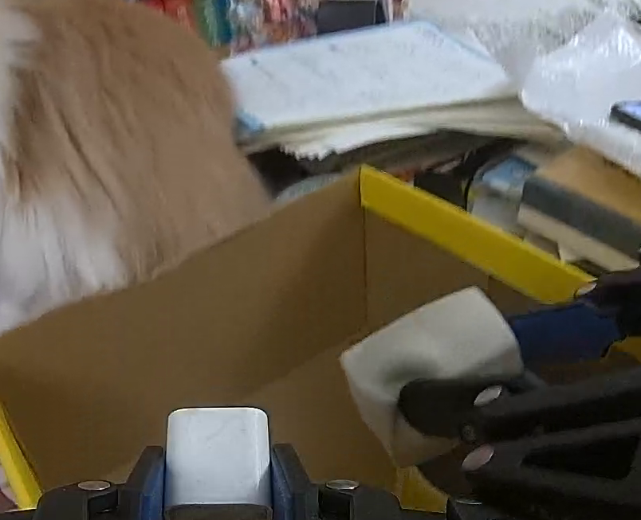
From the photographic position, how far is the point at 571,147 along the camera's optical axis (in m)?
0.49

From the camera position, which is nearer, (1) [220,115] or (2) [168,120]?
(2) [168,120]

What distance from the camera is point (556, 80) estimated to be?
45.1 centimetres

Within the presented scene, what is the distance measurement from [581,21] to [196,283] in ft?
4.11

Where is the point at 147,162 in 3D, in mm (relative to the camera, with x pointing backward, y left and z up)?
(-363, 108, 63)

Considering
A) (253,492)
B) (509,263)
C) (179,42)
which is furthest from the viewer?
(179,42)

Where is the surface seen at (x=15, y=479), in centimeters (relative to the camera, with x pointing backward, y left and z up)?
(-17.2, 10.1, -7.4)

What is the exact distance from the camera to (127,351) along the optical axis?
28.7 centimetres

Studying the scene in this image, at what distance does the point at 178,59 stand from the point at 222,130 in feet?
0.20

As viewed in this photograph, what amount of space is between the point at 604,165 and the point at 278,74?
0.31m

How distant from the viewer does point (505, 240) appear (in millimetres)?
282

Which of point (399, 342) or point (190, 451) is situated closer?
point (190, 451)

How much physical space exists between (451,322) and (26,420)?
0.685 ft

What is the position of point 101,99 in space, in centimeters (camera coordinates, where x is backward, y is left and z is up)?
(-35.1, 13.5, 10.5)

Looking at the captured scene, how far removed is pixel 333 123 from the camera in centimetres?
45.8

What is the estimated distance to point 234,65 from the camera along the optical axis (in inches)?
22.41

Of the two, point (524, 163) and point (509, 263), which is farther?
point (524, 163)

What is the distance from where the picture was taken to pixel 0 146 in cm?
31.8

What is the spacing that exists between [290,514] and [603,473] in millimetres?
59

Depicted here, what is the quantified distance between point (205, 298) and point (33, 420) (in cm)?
11.0

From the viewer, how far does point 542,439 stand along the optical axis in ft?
0.36

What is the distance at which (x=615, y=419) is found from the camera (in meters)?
0.11

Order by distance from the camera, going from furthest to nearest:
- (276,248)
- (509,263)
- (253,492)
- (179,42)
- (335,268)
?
(179,42)
(335,268)
(276,248)
(509,263)
(253,492)
